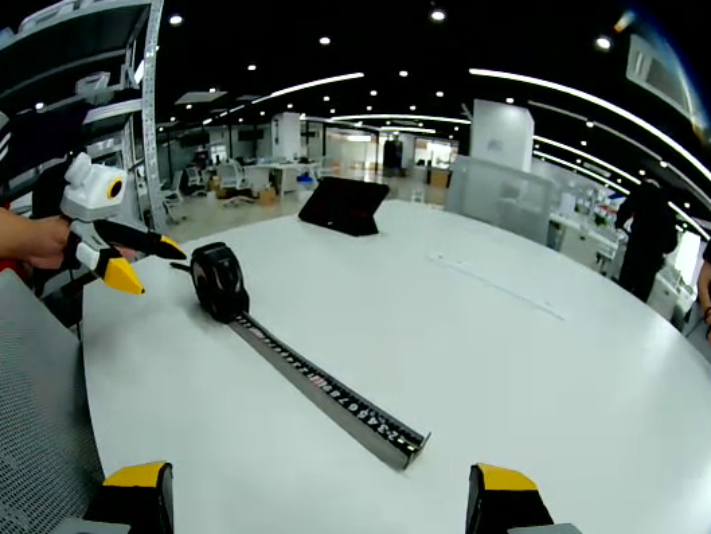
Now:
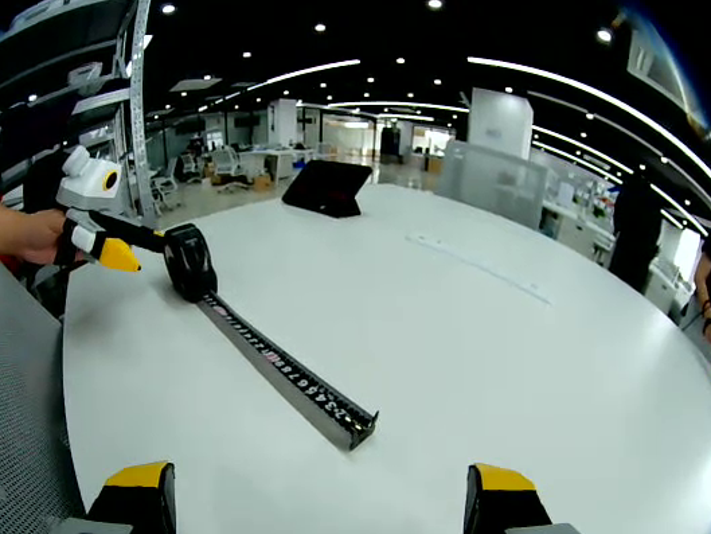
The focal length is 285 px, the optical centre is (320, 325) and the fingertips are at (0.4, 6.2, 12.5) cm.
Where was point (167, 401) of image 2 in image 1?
[209, 426]
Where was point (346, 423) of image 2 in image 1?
[399, 444]
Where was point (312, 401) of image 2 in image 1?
[365, 424]
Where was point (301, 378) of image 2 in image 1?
[351, 402]
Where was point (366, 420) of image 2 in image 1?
[417, 441]
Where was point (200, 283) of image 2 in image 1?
[233, 303]
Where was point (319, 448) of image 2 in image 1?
[369, 467]
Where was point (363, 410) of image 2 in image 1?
[414, 431]
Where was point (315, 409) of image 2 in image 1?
[368, 432]
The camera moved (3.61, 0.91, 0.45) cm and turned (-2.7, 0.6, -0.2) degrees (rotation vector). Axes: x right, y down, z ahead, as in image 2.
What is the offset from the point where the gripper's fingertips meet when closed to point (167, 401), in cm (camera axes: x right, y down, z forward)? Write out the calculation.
Match in image 1: (209, 426)
Lens distortion: too large to triangulate
Depth: about 20.4 cm
Right of the camera: about -12.6 cm
Down from the camera: about 6.2 cm
From the fingertips = (right, down, depth) - fingertips = (-12.6, 6.2, 20.4) - (0.4, 6.2, 12.5) = (-13.0, 0.0, 7.9) cm
Between the fingers? no
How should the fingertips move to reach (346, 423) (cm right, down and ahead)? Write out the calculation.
Match in image 1: (399, 444)
Lens distortion: too large to triangulate
Depth: about 18.2 cm
Right of the camera: about 1.7 cm
Down from the camera: about 6.5 cm
From the fingertips = (right, down, depth) - fingertips = (1.7, 6.5, 18.2) - (0.4, 6.2, 12.5) = (1.3, 0.3, 5.7) cm
Between the fingers? no
